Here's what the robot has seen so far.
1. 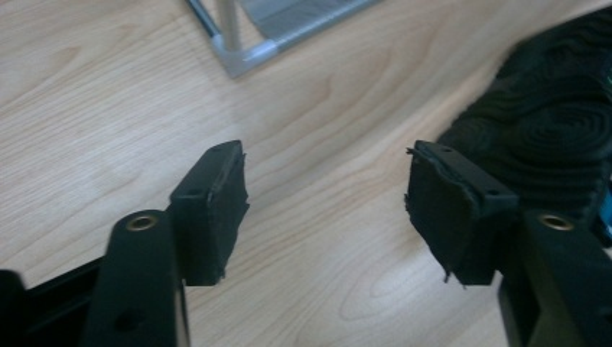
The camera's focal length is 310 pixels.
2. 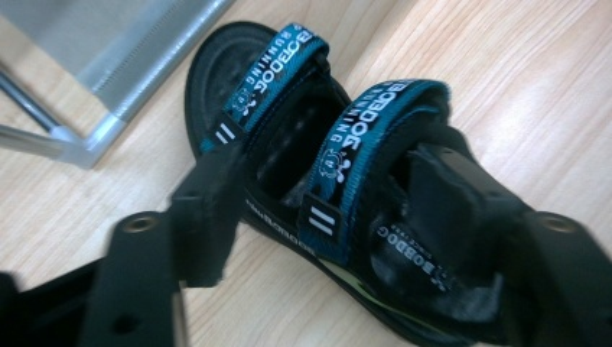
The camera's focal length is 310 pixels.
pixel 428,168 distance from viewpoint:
3.6 in
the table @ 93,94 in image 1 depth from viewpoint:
7.5 in
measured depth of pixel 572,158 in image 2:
6.7 in
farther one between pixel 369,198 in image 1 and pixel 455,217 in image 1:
pixel 369,198 in image 1
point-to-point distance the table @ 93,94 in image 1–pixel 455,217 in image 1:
8.3 in
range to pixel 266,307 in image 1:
6.7 in
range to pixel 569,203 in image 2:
6.6 in
